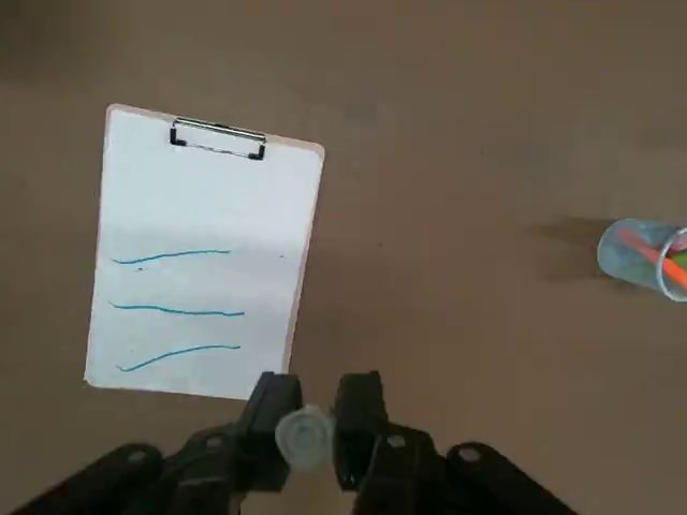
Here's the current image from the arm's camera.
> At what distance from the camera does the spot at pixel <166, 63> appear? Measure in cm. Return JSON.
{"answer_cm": 41.0}
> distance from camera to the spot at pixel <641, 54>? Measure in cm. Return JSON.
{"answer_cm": 49.9}
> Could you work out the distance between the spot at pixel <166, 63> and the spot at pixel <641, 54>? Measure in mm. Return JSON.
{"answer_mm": 546}
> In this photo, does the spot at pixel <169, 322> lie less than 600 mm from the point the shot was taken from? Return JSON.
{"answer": true}
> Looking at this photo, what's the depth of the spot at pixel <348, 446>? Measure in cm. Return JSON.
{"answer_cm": 10.9}
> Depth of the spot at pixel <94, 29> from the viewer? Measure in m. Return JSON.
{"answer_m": 0.394}
